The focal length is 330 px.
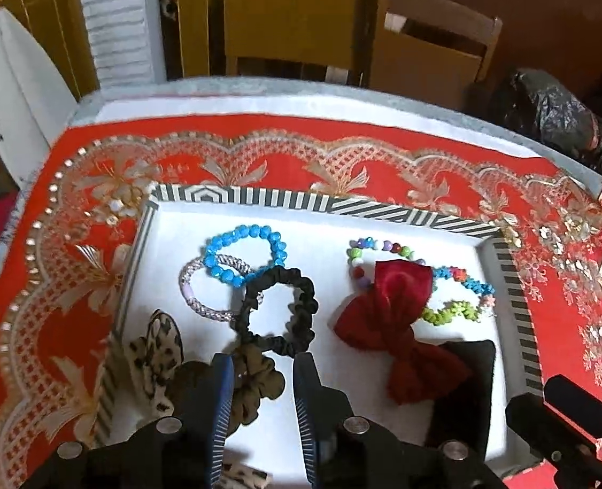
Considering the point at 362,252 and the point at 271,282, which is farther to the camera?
the point at 362,252

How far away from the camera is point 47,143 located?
56.4 centimetres

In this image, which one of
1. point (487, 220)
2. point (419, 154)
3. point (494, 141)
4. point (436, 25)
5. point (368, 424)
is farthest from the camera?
point (436, 25)

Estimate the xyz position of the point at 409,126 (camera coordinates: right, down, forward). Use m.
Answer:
(0.156, -0.168, 0.429)

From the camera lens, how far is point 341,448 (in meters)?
0.072

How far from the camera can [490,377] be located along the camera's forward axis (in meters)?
0.208

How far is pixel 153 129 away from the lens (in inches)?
13.61

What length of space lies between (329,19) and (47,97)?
0.700 m

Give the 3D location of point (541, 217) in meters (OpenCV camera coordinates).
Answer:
(0.354, -0.050, 0.387)

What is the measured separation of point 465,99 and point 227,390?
1.014 m

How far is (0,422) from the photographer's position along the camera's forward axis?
0.473ft

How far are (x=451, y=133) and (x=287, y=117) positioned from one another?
25.2cm

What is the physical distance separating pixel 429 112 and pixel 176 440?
537mm

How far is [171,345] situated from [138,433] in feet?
0.367

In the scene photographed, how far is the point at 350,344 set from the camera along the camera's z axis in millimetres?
234

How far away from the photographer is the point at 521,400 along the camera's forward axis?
11.8cm

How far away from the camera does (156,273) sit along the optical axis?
0.238 metres

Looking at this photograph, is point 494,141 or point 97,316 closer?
point 97,316

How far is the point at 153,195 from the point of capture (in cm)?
24.5

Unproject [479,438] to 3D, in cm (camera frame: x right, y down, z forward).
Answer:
(13.6, 13.5, 18.3)

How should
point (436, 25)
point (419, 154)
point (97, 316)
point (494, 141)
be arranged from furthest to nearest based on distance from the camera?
1. point (436, 25)
2. point (494, 141)
3. point (419, 154)
4. point (97, 316)

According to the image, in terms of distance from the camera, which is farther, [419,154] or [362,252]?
[419,154]

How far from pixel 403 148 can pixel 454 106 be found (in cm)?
62.2
